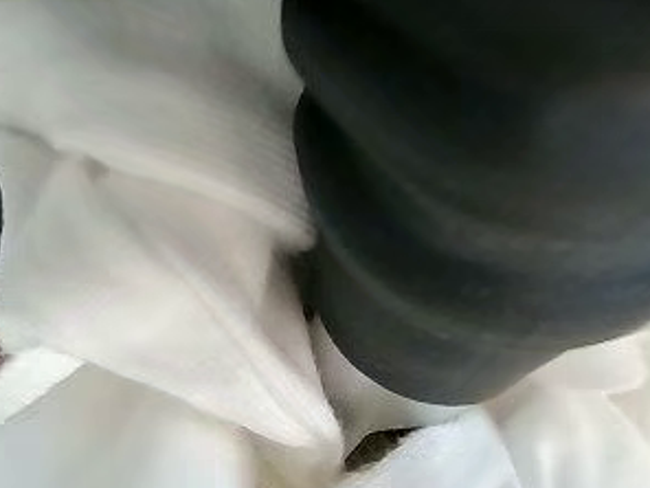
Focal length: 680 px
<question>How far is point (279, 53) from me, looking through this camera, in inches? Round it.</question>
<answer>It's 3 in away.</answer>
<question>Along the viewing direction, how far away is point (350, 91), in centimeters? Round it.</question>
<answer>Its depth is about 7 cm.</answer>
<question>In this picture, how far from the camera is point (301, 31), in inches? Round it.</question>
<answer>Roughly 3 in.</answer>
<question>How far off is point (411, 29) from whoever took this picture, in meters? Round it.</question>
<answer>Its depth is about 0.06 m.</answer>
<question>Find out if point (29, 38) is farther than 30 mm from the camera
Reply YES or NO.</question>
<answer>YES.</answer>
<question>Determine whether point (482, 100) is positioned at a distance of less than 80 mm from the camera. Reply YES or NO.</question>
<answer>YES.</answer>
